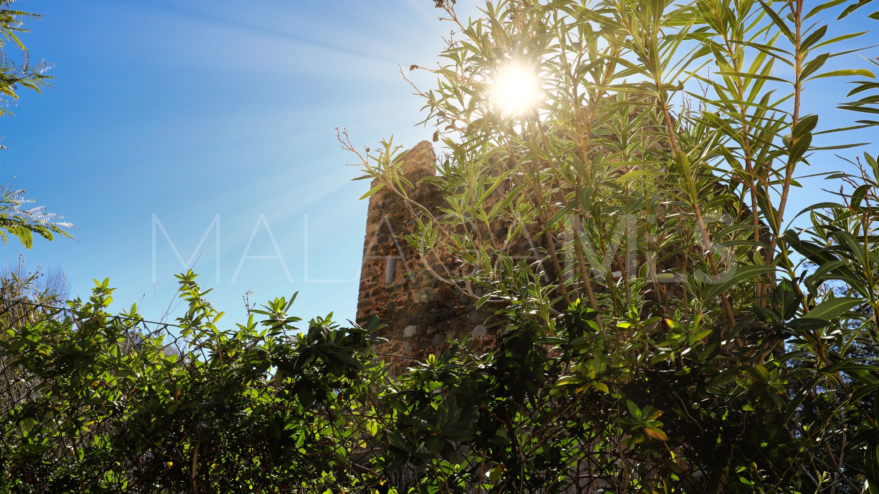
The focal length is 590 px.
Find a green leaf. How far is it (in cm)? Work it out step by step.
Location: (736, 278)
Edge pixels: (705, 295), (771, 266)
Apparent size = √((771 - 705)² + (295 - 266)²) = 72 px
Physical size ≈ 13.0 cm
Depth = focal length × physical size / apparent size = 590 × 13.0 / 72 = 106.5 cm
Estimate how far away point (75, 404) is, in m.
1.579
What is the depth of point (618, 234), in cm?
139.6
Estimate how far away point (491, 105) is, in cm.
156.3
